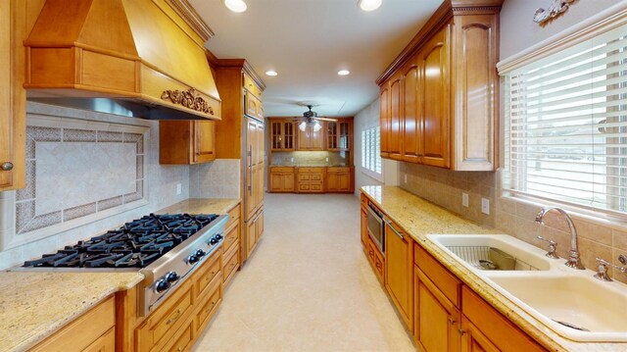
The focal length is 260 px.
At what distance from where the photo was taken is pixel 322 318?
237cm

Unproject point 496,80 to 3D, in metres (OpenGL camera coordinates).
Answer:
(1.29, 0.67, -1.86)

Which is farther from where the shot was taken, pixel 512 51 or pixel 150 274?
pixel 512 51

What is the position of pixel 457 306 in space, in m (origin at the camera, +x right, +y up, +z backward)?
(0.71, -0.64, -1.31)

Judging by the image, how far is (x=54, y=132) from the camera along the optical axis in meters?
1.55

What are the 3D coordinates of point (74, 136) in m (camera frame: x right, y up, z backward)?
(-1.51, 0.25, -1.68)

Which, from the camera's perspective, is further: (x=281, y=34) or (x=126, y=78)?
(x=281, y=34)

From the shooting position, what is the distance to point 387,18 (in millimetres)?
2164

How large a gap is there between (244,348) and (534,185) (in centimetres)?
231

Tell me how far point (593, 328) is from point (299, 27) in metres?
2.63

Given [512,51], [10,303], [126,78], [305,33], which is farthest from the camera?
[305,33]

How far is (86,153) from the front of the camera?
1771mm

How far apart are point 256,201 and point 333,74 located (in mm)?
2098

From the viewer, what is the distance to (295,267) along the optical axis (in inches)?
134

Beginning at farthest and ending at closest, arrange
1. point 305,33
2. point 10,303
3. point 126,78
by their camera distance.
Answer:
point 305,33 → point 126,78 → point 10,303

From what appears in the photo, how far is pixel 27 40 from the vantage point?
43.9 inches

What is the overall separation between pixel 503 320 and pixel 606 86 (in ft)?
3.93

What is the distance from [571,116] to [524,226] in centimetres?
68

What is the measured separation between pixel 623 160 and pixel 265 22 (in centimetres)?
242

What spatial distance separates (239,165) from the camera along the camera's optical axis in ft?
10.3

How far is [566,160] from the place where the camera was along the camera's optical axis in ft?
4.72

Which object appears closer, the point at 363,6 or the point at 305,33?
the point at 363,6

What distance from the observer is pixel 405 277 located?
6.68 ft
